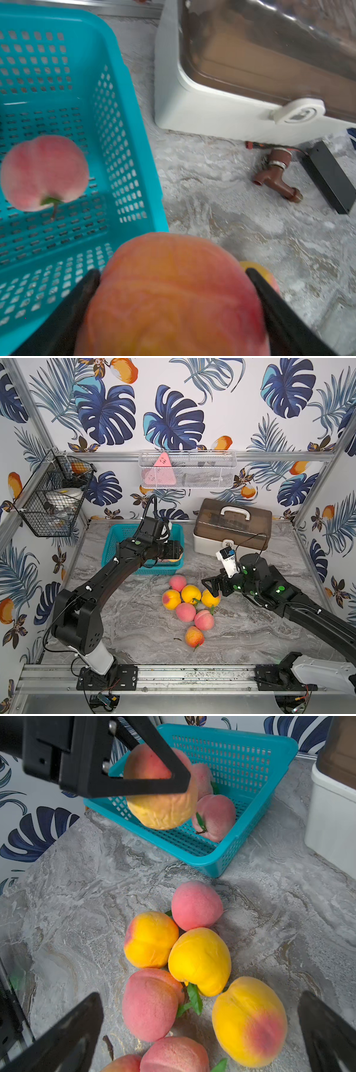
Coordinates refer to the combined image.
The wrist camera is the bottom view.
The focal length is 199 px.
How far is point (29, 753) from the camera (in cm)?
12.6
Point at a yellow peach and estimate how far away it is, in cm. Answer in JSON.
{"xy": [249, 1021], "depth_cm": 19.6}
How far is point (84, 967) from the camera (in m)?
0.357
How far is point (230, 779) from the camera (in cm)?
43.5
